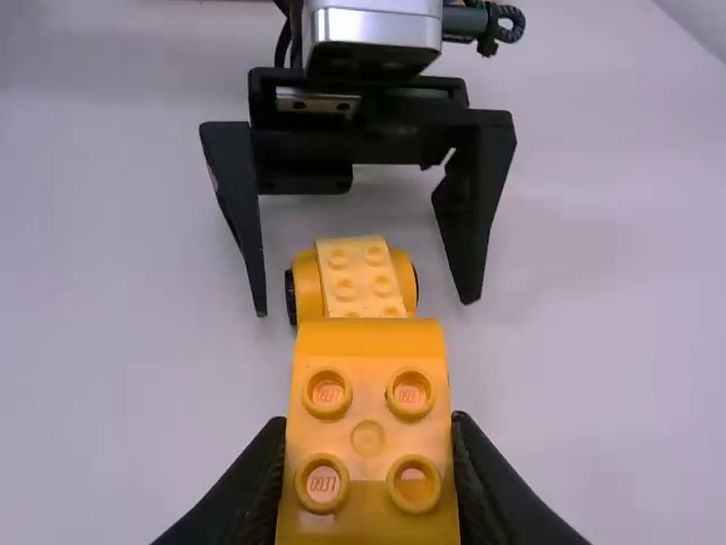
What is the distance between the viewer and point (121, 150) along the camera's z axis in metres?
0.273

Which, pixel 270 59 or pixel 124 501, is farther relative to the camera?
pixel 270 59

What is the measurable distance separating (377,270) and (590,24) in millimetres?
433

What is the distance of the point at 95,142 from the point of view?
0.274 m

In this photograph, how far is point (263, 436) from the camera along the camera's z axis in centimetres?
8.1

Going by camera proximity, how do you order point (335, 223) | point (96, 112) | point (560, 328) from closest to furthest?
point (560, 328), point (335, 223), point (96, 112)

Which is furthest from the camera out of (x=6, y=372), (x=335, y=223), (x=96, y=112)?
(x=96, y=112)

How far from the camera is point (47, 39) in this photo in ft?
1.084

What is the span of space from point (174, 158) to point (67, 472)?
18.2 centimetres

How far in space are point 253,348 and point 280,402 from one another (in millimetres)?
30

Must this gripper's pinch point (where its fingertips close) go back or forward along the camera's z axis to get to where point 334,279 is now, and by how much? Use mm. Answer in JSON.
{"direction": "forward", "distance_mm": 92}

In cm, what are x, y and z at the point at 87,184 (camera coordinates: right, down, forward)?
(-15.9, -5.4, 25.4)

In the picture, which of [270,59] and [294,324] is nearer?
[294,324]

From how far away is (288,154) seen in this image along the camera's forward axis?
0.714 feet

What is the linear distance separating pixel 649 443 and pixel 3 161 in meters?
0.375

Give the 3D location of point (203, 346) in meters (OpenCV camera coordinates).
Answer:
(-0.075, 0.032, 0.206)

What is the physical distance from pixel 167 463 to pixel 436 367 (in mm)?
135

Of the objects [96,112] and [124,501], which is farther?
[96,112]

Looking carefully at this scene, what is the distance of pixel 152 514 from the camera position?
0.542 ft

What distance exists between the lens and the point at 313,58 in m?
0.154

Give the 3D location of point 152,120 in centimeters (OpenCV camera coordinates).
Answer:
(-14.0, -10.4, 29.2)

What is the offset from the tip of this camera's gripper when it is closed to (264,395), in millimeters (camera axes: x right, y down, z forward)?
(-45, 17, 101)

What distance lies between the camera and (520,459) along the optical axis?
0.194 meters

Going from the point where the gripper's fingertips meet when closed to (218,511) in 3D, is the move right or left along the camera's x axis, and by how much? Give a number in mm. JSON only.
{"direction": "left", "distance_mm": 20}

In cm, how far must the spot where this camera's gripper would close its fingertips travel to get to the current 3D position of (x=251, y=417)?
11.0

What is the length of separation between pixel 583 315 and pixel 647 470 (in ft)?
0.263

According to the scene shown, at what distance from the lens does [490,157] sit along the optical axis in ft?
0.656
